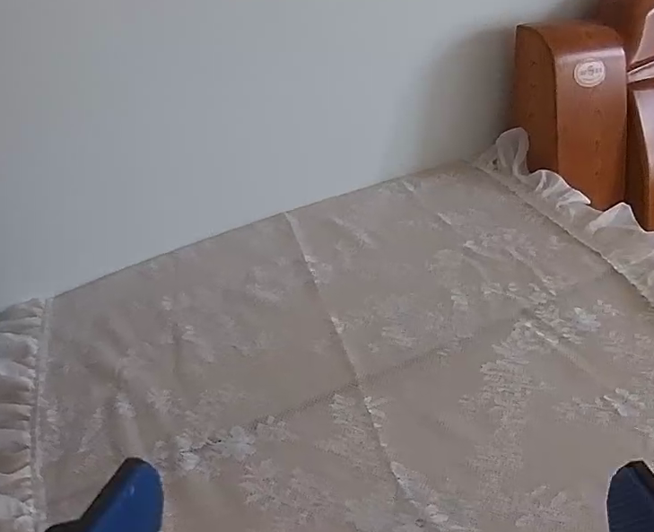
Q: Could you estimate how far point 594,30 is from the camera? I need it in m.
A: 0.604 m
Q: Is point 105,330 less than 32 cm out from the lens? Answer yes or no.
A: No
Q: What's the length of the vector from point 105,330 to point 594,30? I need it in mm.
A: 677 mm
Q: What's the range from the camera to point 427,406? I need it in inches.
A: 16.2 in
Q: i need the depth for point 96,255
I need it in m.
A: 0.610 m
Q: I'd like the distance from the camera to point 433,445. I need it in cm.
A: 38.3 cm
